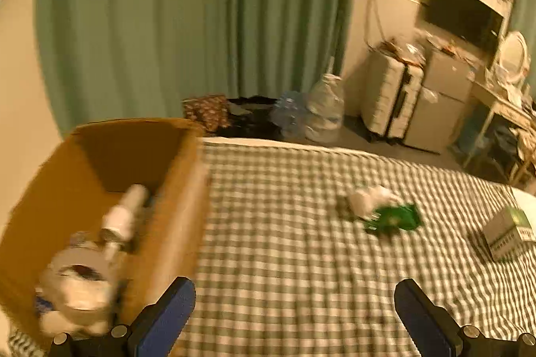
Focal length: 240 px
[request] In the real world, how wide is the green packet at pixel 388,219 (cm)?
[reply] Probably around 4 cm.
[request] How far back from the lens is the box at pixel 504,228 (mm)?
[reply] Around 299 mm.
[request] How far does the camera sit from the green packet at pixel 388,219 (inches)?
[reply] 13 in, roughly.
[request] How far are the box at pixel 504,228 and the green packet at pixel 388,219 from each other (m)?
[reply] 0.22 m
